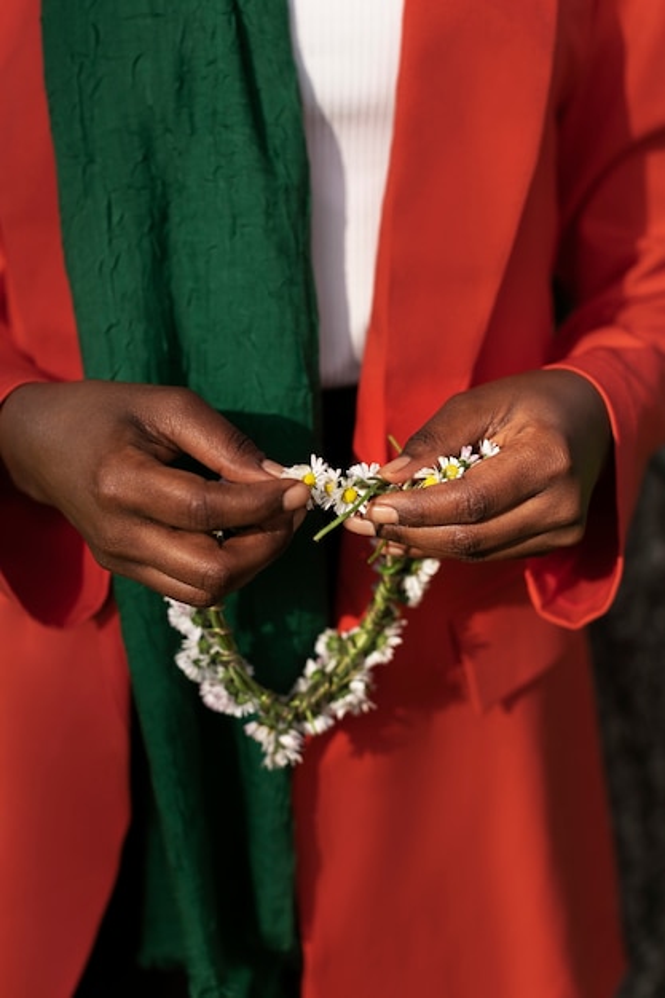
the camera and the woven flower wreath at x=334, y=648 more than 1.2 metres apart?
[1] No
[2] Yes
[1] No

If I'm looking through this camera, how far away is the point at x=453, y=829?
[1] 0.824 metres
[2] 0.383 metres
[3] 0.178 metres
[1] 0.824 metres

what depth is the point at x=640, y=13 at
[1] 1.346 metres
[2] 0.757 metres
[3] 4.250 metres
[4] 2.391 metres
[2] 0.757 metres

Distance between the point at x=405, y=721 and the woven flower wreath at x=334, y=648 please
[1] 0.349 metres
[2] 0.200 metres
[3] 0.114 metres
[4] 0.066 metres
[4] 0.066 metres

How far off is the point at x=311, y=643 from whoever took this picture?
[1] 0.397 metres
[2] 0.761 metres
[2] 0.761 metres

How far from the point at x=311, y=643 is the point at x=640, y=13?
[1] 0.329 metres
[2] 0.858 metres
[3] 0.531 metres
[1] 0.329 metres

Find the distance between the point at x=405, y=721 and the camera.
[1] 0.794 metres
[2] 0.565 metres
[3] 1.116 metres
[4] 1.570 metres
[1] 0.794 metres

